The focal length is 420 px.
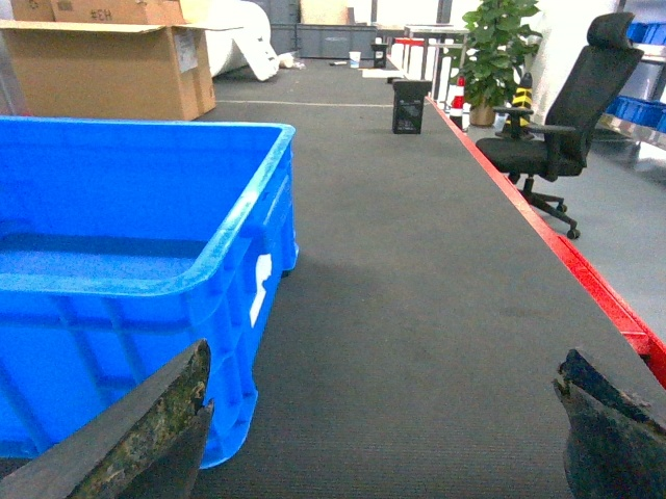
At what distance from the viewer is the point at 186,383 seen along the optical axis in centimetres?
8.5

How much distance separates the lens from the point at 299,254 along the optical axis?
1.889 ft

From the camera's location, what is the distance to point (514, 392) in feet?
1.210

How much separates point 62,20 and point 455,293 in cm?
128.6

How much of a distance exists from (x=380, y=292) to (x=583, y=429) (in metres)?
0.411

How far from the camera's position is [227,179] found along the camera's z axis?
1.707ft

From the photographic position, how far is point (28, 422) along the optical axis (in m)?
0.270

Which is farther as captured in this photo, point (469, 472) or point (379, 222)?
point (379, 222)

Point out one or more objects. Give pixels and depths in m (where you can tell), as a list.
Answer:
- box (136,270): 0.513 m
- office chair (557,115)

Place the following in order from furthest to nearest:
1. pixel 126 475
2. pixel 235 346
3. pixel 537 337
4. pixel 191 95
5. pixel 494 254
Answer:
pixel 191 95
pixel 494 254
pixel 537 337
pixel 235 346
pixel 126 475

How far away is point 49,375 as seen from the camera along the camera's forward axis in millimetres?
254

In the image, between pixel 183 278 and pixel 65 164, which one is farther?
pixel 65 164

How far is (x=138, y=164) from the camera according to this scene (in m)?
0.515

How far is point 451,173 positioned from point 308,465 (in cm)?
72.4

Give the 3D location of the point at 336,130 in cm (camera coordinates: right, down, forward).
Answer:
(-0.9, -36.5, 119.1)

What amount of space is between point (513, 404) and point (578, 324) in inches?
5.98

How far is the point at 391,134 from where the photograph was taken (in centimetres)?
116.3

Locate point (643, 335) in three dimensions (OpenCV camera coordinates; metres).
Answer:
(0.324, 0.082, 0.445)
